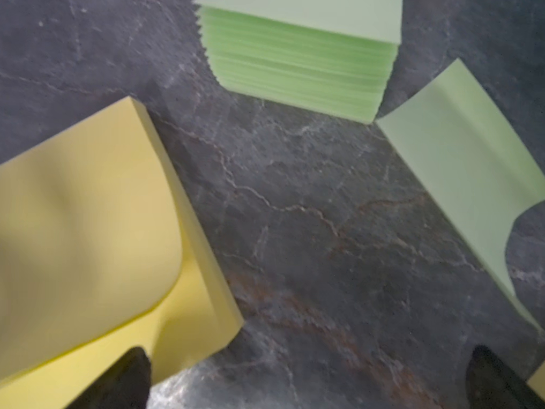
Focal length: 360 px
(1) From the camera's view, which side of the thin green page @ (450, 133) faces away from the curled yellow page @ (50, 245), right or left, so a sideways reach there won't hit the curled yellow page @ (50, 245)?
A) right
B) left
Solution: A
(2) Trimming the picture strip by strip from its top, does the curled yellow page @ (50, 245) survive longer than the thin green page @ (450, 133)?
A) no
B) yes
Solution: B
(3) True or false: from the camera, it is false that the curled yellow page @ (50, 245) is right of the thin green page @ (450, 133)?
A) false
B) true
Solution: B
